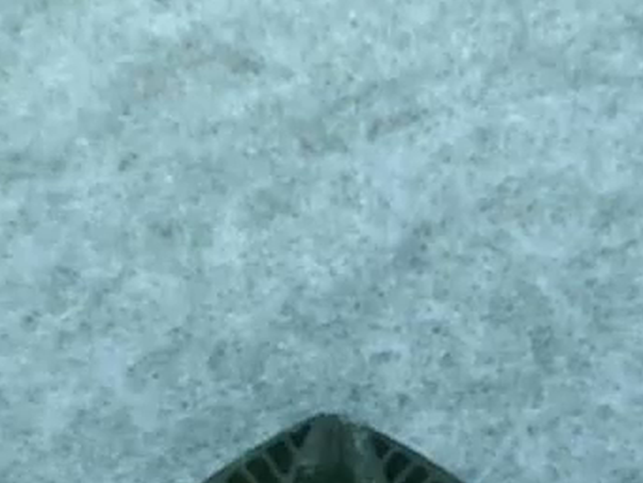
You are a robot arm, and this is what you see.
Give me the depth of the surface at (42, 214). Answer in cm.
13.9

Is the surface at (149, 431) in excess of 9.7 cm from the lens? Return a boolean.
true

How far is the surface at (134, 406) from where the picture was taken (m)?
0.131

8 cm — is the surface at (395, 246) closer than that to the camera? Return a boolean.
false

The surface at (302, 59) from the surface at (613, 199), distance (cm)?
5.4

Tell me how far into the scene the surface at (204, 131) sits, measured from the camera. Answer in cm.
13.8

